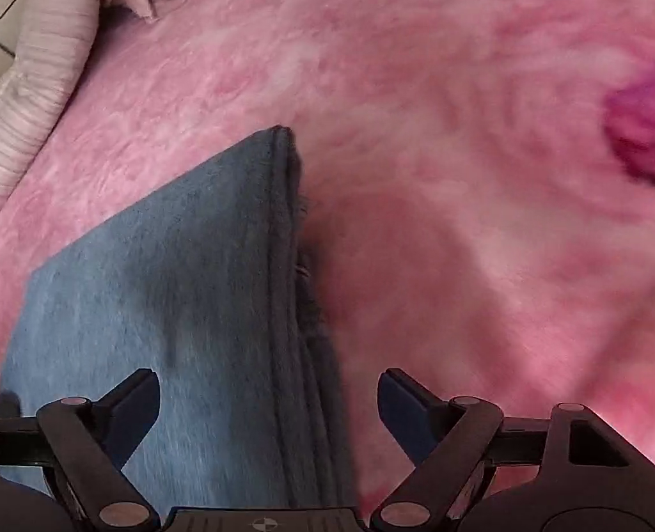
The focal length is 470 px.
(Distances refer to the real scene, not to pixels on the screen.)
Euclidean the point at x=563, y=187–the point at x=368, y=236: 0.09 m
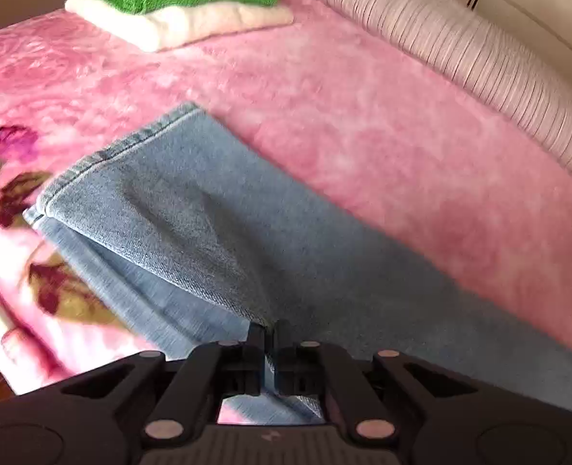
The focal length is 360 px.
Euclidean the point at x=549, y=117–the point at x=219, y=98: 0.67 m
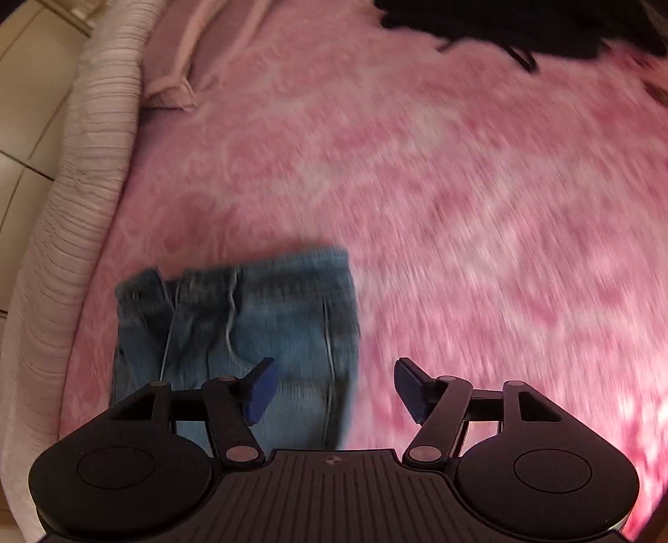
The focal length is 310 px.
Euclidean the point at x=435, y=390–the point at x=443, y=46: 0.38 m
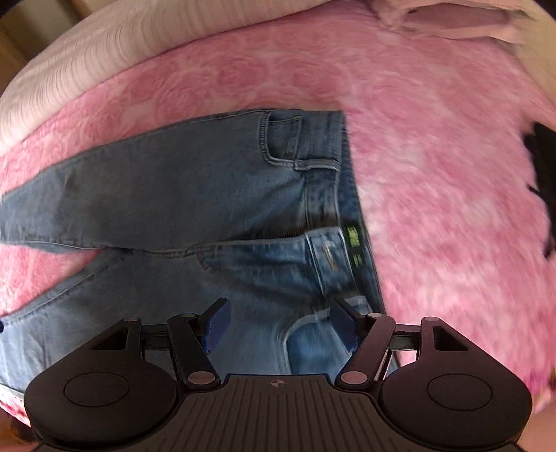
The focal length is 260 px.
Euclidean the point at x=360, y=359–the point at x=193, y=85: 0.51 m
